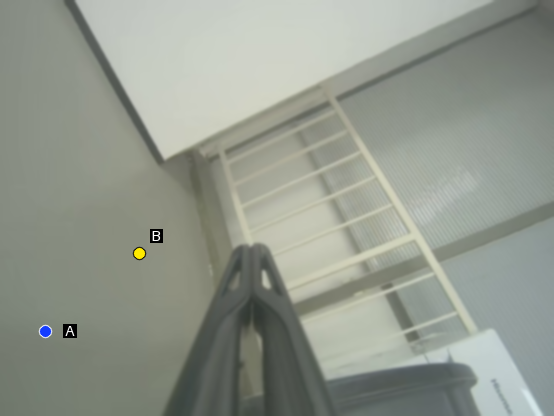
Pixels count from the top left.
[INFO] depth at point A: 52.6 cm
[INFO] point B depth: 91.0 cm
